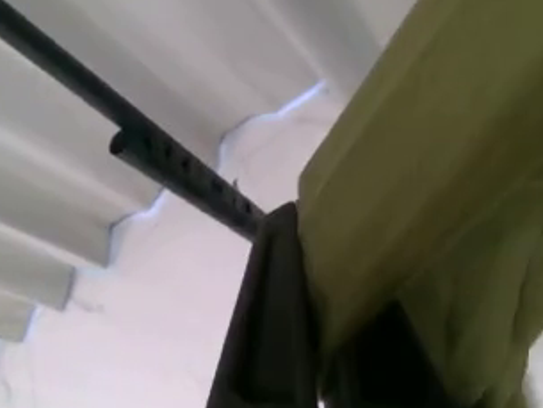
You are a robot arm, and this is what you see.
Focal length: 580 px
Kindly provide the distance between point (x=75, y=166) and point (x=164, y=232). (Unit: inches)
Just about 12.4 in.

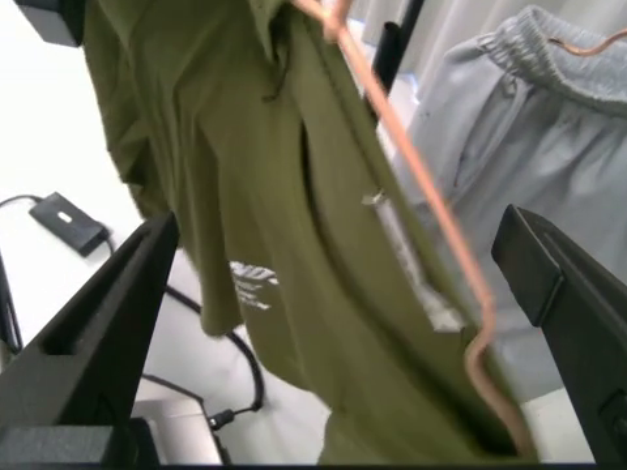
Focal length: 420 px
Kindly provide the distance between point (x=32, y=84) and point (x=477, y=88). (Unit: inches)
Just about 62.0 in.

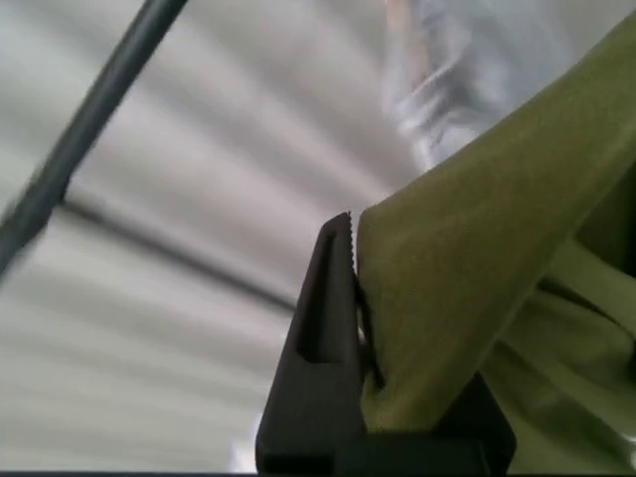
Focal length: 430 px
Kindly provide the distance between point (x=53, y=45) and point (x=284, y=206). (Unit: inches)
Just about 24.4 in.

